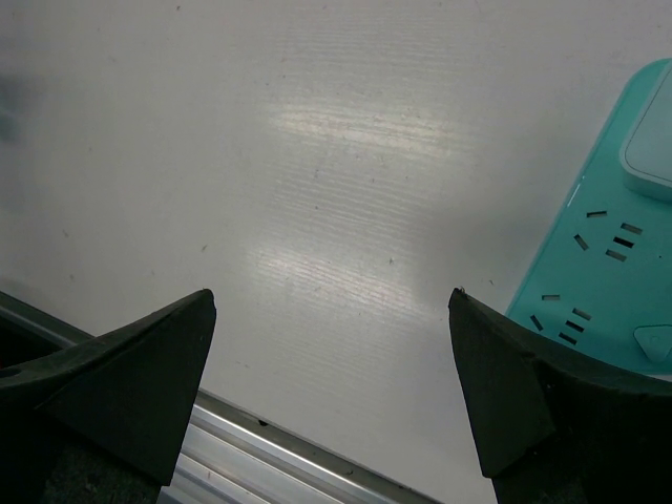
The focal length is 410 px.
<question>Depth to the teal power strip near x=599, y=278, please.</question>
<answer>Somewhere near 178 millimetres.</answer>
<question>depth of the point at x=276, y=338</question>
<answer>I'd say 289 millimetres.</answer>
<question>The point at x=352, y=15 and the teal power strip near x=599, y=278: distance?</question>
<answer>Looks like 202 millimetres.</answer>
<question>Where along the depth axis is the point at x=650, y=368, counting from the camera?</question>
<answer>Depth: 167 millimetres.</answer>
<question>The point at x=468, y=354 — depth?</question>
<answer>124 millimetres, roughly.</answer>
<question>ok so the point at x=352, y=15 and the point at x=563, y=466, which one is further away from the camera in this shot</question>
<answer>The point at x=352, y=15 is more distant.</answer>
